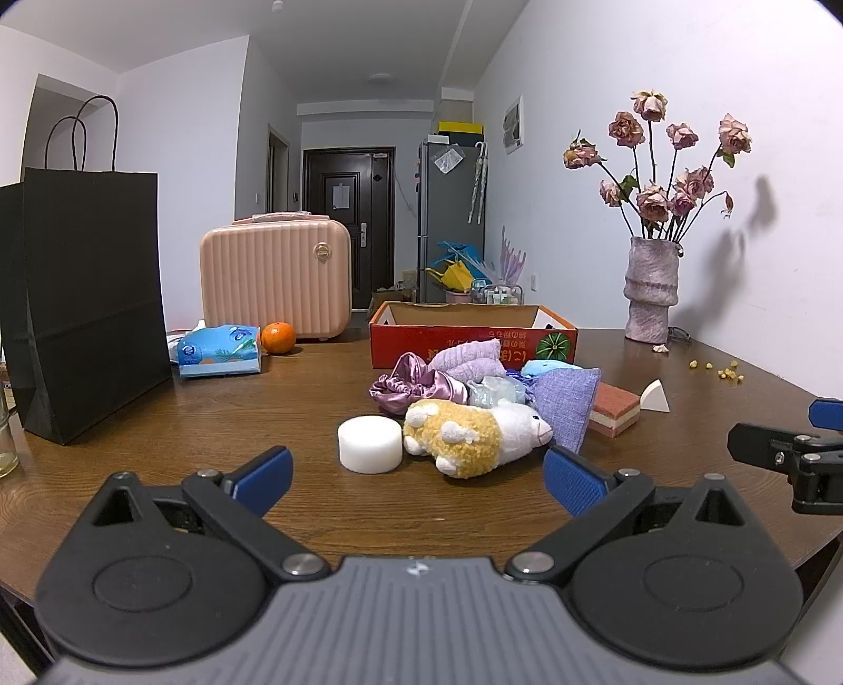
Would you say the plush toy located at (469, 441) is wider than 10 centimetres? True or false? -> false
Down or up in the picture: which way must the plush toy go to end up at the red cardboard box located at (531, 331)? -> up
which direction does the pink case located at (264, 270) need to be dragged to reach the black paper bag located at (83, 334), right or left? -> left
From the viewpoint of the camera, is the black paper bag located at (83, 334) to the right or left of the plush toy? -> left
Does the lilac towel located at (566, 393) appear to the left or to the right of the pink case located at (264, 270) in the frame? -> right
